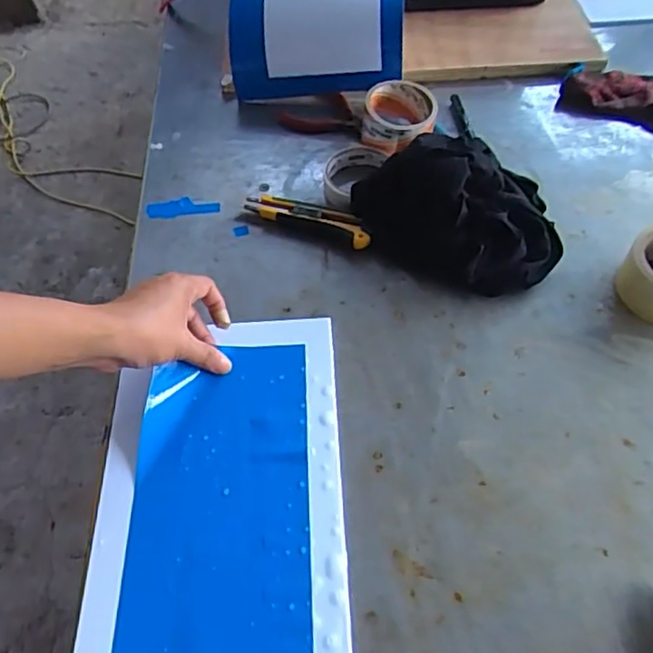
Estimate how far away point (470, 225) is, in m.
0.611
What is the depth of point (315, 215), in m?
0.675
